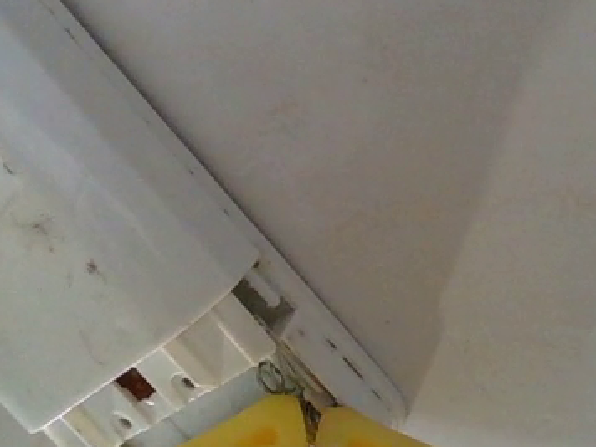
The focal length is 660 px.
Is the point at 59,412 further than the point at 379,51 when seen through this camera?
Yes

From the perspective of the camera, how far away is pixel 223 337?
86mm

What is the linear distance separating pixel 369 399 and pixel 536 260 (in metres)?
0.03

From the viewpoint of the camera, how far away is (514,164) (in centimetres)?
7.5

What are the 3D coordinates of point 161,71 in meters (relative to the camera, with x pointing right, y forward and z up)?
(-0.018, 0.084, 0.020)

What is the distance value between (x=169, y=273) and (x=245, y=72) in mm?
26

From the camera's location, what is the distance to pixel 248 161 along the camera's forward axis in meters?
0.09

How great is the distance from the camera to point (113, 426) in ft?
0.32

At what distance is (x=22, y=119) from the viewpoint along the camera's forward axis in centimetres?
7.7

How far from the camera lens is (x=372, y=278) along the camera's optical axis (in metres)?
0.09

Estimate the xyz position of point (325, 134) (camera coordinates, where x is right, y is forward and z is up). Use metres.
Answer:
(0.003, 0.081, 0.011)

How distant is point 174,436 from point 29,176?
4.7cm

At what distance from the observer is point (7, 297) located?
0.09m

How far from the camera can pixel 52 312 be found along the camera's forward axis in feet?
0.28

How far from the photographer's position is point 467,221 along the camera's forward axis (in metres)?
0.08

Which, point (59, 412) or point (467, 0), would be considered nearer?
point (467, 0)

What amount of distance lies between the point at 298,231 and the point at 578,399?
0.139 ft

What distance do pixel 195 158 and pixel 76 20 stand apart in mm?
23

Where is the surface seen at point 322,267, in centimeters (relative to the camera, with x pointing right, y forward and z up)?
(0.3, 8.9, -0.6)

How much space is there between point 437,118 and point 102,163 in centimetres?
4.0
